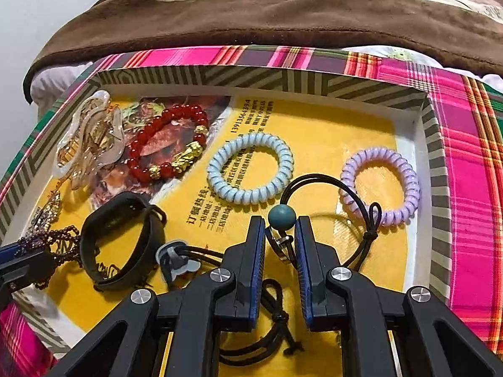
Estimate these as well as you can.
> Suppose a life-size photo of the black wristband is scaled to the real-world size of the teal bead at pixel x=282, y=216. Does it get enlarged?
no
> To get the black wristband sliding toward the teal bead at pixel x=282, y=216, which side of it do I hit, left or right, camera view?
left
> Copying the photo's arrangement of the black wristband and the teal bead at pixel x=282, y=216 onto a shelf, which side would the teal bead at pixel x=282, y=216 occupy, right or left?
right
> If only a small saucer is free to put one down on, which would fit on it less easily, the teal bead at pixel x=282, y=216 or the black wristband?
the black wristband
